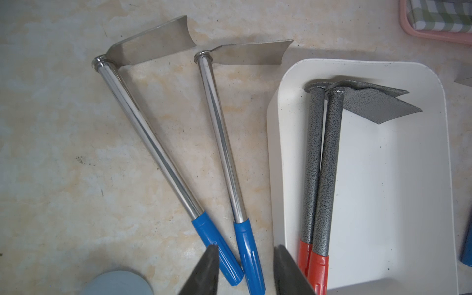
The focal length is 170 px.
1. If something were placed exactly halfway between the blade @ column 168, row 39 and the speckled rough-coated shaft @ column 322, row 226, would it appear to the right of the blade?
yes
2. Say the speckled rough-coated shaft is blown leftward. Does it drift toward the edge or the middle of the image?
the middle
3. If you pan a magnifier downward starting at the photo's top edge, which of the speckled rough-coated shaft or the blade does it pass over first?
the blade
